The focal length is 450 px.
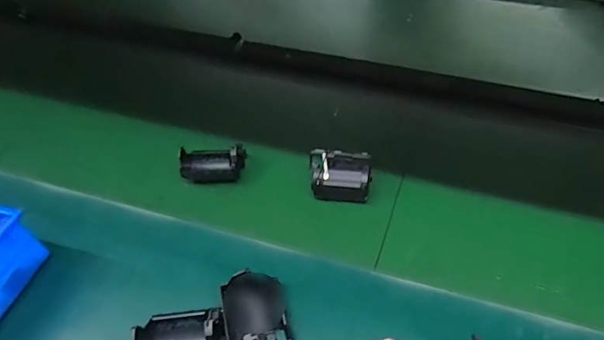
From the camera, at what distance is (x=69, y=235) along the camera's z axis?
0.49 m

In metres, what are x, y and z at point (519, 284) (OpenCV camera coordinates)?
(0.227, 0.119, 0.432)

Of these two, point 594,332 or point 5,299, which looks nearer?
point 594,332

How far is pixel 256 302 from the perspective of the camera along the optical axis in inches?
16.20

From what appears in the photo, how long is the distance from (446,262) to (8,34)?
1129mm

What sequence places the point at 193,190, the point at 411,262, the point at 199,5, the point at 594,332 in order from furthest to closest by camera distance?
1. the point at 199,5
2. the point at 193,190
3. the point at 411,262
4. the point at 594,332

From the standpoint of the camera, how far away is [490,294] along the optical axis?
1.388ft

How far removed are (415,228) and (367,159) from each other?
9.6 centimetres

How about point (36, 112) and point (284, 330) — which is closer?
point (284, 330)

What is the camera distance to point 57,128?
677 millimetres

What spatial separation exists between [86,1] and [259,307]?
32.54 inches

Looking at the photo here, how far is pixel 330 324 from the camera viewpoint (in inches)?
15.58

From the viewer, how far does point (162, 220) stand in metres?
0.48

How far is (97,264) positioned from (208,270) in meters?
0.12

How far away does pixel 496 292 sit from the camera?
425mm

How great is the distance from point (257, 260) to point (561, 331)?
0.976ft

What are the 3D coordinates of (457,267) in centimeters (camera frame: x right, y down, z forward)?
(16.6, 10.3, 44.7)

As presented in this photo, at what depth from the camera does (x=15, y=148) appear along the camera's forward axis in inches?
25.23

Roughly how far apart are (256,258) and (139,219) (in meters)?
0.13

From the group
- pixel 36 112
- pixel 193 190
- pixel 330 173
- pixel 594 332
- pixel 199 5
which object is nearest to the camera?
pixel 594 332

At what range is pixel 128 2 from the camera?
3.324ft

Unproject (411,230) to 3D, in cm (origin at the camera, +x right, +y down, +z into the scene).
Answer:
(12.3, 6.8, 47.8)

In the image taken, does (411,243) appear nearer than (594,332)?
No
